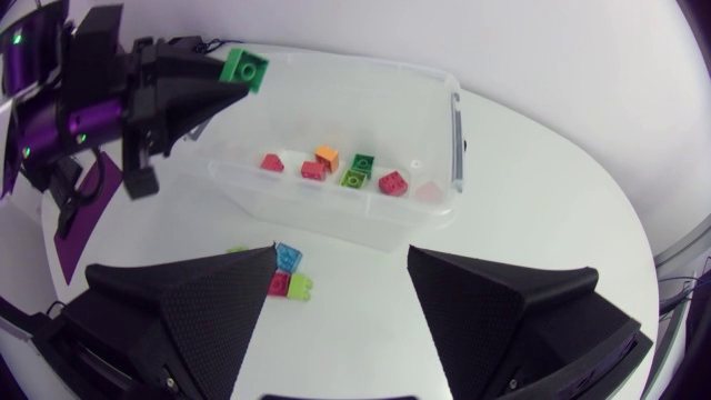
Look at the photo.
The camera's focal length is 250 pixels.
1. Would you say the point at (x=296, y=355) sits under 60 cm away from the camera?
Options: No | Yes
Yes
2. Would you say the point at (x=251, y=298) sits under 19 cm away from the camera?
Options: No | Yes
Yes
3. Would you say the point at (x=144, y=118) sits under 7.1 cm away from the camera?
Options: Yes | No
No
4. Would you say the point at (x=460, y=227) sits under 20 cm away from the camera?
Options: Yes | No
No
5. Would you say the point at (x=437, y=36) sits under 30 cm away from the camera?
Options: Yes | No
No
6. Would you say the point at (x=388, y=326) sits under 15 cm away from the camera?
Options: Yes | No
No
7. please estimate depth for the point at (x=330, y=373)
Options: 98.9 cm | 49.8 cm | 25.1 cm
25.1 cm
